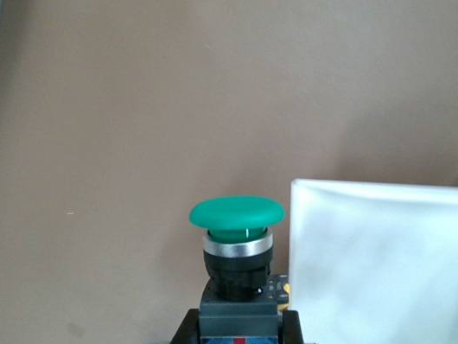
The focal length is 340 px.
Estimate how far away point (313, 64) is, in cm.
38.2
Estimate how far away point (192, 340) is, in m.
0.136
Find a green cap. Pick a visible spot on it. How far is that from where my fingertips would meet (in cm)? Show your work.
Where the fingertips would meet: at (244, 330), depth: about 16.4 cm
Green cap: at (234, 219), depth: about 13.2 cm
Forward = object depth - fingertip depth = 13.2 - 16.4 = -3.2 cm
Right of the fingertips: about -0.2 cm
Down from the fingertips: about -5.5 cm
Distance = sqrt(forward^2 + right^2 + down^2) = sqrt((-3.2)^2 + (-0.2)^2 + (-5.5)^2) = 6.4 cm
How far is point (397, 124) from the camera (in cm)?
38.2
